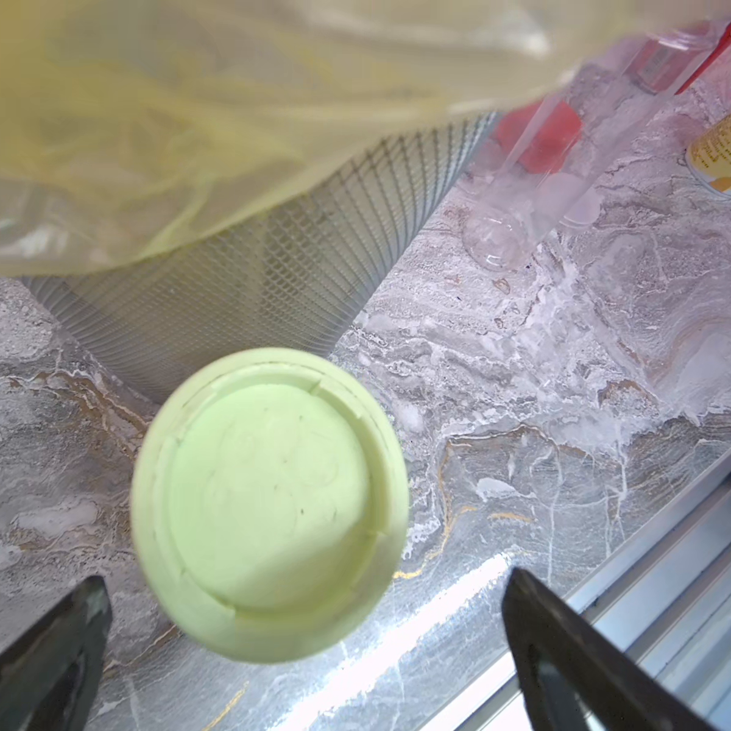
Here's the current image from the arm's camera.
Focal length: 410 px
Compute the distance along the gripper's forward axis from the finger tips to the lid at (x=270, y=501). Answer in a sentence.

The remaining forward travel before the fingers are even with the lid at (x=270, y=501) is 26 millimetres.

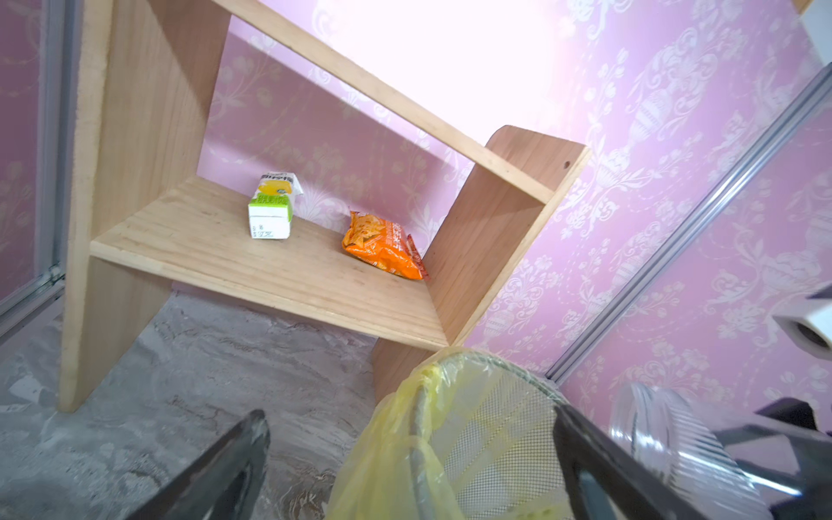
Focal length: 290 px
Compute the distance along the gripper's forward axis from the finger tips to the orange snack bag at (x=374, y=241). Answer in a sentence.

The remaining forward travel before the fingers are even with the orange snack bag at (x=374, y=241) is 332 millimetres.

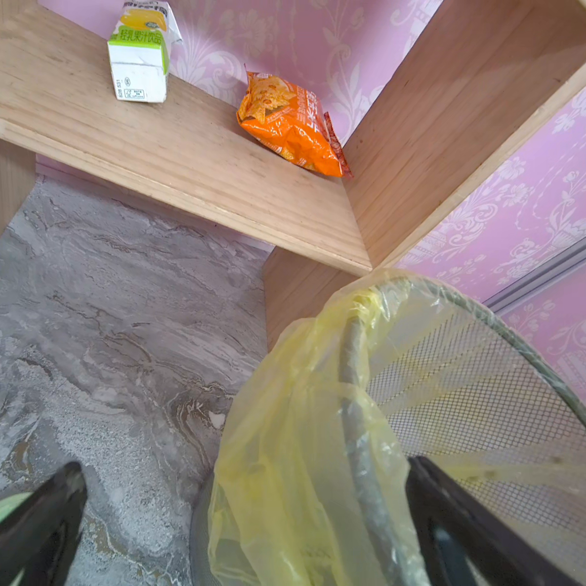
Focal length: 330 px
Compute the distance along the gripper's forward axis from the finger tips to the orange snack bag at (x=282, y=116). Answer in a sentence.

The remaining forward travel before the fingers are even with the orange snack bag at (x=282, y=116) is 318 millimetres.

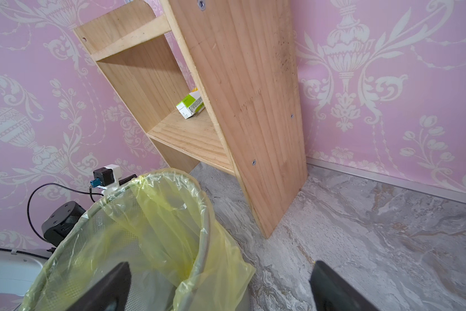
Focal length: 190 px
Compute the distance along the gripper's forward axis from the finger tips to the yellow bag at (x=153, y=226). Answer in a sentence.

The remaining forward travel before the fingers are even with the yellow bag at (x=153, y=226) is 194 millimetres.

